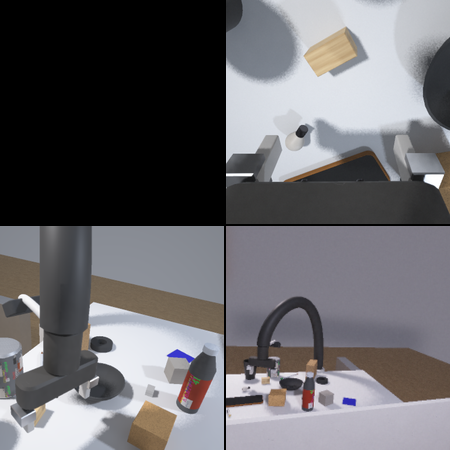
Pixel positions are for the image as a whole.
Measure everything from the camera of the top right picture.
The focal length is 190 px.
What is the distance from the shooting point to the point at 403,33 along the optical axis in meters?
0.180

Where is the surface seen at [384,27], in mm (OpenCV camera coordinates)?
(45, -82, 179)

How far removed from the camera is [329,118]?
0.244m

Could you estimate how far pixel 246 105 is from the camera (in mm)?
242

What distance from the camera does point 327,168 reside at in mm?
285

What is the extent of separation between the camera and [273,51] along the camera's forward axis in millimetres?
202

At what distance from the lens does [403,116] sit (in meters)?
0.234

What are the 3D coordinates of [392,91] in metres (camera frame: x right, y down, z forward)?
(0.063, -0.024, 0.216)

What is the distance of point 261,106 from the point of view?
24.1 centimetres

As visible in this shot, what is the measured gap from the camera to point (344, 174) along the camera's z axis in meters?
0.289
